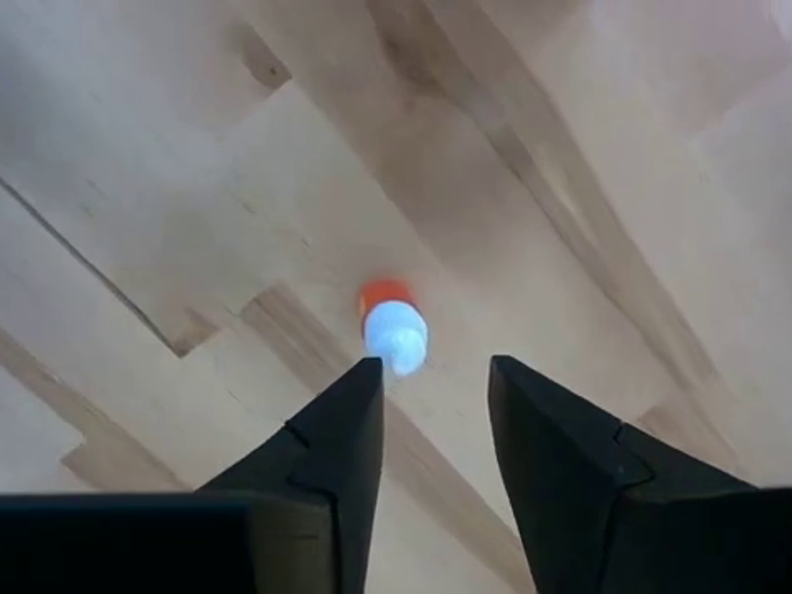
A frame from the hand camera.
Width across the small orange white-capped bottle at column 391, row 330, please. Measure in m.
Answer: 0.019m
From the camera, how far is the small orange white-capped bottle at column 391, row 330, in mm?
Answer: 153mm
